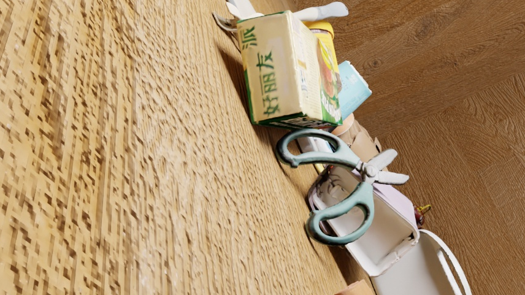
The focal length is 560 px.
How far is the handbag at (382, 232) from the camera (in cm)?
76.7
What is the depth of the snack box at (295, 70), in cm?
69.5
